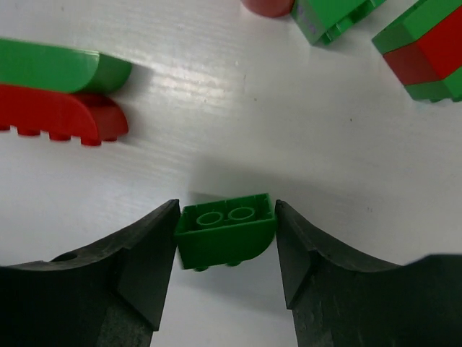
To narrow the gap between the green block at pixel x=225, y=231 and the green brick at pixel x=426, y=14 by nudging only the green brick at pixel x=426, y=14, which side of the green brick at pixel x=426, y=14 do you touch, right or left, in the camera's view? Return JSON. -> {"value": "right"}
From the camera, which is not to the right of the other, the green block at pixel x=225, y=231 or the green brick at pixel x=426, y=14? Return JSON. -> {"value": "the green block"}
